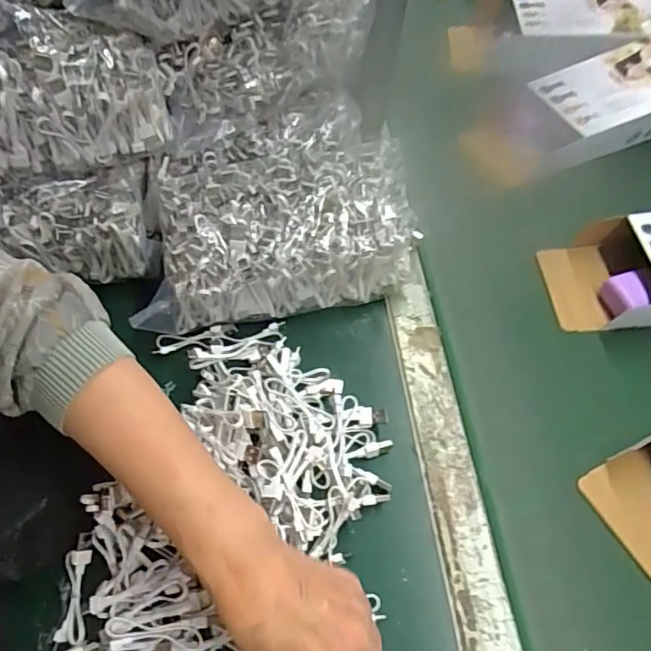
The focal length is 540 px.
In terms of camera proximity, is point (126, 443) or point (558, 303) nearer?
point (126, 443)

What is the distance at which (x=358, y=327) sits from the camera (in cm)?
52.2

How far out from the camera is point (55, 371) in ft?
0.997

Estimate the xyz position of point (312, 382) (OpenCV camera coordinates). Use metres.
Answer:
(-0.014, 0.051, 0.462)

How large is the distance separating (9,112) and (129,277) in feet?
0.541

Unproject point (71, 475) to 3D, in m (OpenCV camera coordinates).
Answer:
(-0.190, 0.113, 0.380)

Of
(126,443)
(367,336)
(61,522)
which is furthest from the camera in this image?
(367,336)

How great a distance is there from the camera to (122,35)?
42.7 cm

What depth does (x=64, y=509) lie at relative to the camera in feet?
1.207

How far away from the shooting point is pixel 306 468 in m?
0.410

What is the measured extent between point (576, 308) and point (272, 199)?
0.300 metres

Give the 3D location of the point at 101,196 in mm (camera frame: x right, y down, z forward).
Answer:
(-197, -111, 462)

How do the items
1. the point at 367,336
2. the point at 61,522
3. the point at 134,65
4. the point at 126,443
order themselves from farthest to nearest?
the point at 367,336 > the point at 134,65 > the point at 61,522 > the point at 126,443

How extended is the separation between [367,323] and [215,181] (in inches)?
7.56

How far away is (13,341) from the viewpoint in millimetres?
289

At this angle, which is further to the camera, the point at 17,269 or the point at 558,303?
the point at 558,303

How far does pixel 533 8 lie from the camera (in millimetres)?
715

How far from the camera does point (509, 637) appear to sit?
0.385 metres

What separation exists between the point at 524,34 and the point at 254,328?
50.1 centimetres

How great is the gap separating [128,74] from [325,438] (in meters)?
0.328

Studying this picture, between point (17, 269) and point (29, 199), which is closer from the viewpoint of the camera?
point (17, 269)

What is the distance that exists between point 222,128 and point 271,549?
37.9 centimetres

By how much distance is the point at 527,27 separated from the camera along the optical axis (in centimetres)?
70.1
